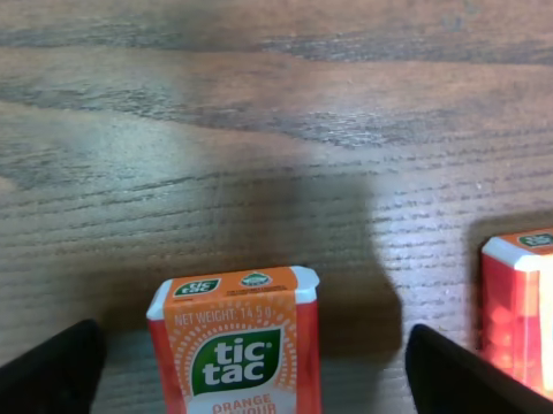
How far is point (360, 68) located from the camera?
8.8 centimetres

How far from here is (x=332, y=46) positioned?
0.283 ft

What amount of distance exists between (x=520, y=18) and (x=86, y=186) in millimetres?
108

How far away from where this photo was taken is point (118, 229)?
9.0cm

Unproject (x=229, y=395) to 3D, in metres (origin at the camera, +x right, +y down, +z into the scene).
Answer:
(-0.011, 0.044, 0.085)

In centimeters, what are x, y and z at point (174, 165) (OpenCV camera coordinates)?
(-2.5, -1.0, 8.8)

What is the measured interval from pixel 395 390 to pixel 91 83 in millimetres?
113

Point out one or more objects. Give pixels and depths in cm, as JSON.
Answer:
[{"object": "small orange plastic mint box", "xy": [235, 338], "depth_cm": 8.2}]

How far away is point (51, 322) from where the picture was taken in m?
0.093

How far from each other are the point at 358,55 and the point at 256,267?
0.056m

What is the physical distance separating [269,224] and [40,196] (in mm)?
56

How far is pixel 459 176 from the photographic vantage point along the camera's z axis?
96mm

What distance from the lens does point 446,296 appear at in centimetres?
10.3

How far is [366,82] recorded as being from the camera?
0.291 feet

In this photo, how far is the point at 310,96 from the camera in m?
0.088
